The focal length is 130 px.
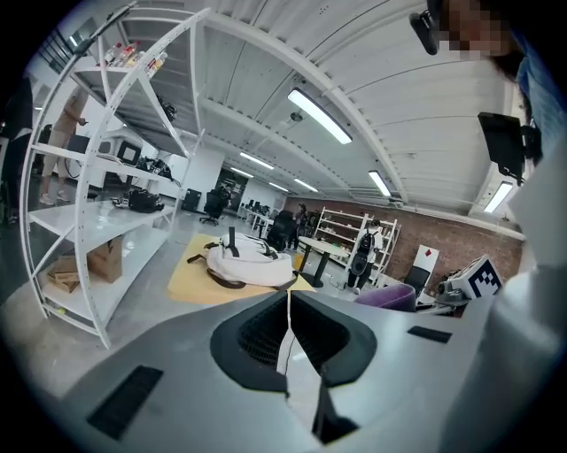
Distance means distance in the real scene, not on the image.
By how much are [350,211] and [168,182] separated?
23.627 ft

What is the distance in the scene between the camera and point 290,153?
376.8 cm

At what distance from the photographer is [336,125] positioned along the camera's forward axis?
162.6 cm

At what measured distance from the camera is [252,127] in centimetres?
262.9

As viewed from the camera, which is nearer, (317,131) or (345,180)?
(317,131)

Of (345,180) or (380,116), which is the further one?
(345,180)

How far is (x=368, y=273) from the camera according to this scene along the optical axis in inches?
97.88

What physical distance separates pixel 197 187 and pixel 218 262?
5755 mm

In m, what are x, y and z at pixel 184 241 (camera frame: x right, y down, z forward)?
(-1.943, 0.291, 2.199)

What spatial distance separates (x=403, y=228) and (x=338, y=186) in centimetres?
269.8

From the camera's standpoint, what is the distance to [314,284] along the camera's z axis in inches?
90.01

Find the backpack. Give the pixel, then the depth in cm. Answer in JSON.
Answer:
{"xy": [246, 263], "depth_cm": 48.3}

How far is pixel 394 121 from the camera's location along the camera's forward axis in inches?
54.01

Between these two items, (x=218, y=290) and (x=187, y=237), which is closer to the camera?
(x=218, y=290)

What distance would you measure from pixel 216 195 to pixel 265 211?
1878 mm

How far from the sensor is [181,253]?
1.77 m

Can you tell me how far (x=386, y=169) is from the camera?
2.36m

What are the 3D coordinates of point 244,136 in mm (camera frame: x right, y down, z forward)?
(-1230, -2651, 3455)
